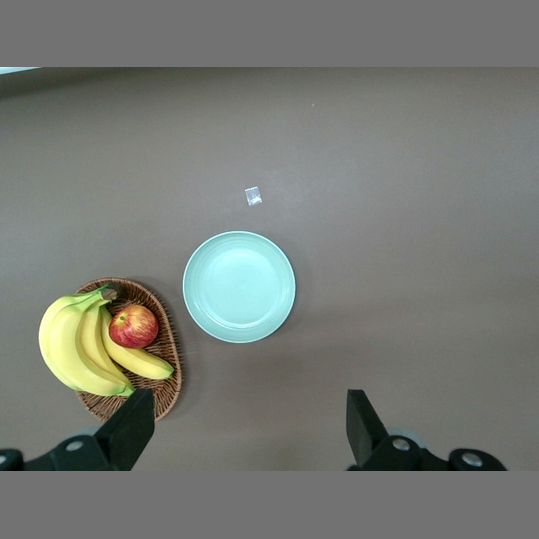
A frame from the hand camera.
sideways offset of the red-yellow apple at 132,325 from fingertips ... left 0.22 m
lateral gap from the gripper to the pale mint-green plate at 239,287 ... left 0.05 m
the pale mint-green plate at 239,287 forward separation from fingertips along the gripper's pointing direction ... 0.43 m
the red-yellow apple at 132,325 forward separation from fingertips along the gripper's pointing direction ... 0.38 m
